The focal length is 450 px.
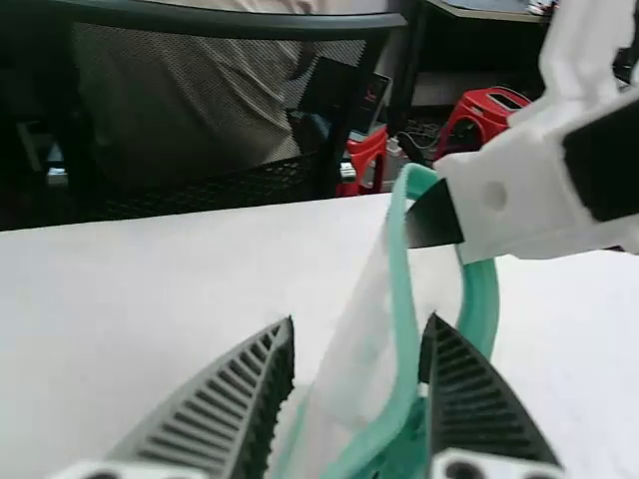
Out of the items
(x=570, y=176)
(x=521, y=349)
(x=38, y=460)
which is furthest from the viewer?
(x=521, y=349)

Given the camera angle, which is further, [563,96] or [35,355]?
[35,355]

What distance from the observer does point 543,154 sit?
0.480ft

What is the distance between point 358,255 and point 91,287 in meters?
0.259

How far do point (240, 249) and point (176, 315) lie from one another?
4.03 inches

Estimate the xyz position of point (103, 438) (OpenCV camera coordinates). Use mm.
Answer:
(-147, 134, 306)

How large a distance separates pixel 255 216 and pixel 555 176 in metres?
0.402

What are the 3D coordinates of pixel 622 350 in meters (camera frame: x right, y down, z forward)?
(0.278, 0.101, 0.416)

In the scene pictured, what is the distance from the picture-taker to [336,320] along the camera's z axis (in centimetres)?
40.6

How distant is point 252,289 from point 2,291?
21.5cm

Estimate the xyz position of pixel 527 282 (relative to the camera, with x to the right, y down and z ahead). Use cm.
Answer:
(21.8, 4.4, 47.7)

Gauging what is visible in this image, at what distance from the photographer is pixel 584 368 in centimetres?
39.5

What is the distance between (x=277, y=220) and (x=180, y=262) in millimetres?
122

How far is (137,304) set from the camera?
0.398 metres

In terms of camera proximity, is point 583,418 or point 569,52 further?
point 583,418

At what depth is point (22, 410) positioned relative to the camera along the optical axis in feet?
1.030

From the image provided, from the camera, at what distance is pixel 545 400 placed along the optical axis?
364 mm

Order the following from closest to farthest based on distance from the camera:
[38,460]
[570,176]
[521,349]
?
[570,176] → [38,460] → [521,349]

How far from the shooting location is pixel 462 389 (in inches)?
3.83

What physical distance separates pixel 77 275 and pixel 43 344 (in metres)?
0.078

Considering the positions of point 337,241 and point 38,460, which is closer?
point 38,460

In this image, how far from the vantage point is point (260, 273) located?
17.46 inches

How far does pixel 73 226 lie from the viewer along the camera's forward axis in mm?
470
